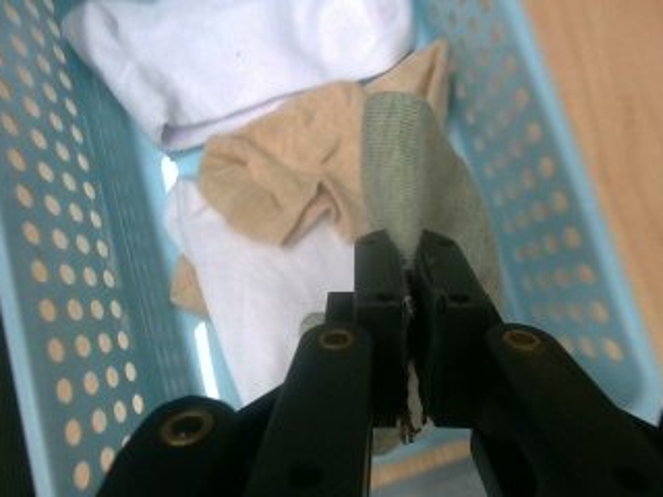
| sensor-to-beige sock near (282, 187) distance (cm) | 22.1 |
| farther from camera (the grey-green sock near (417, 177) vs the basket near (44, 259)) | basket |
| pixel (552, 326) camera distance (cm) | 20.4 |
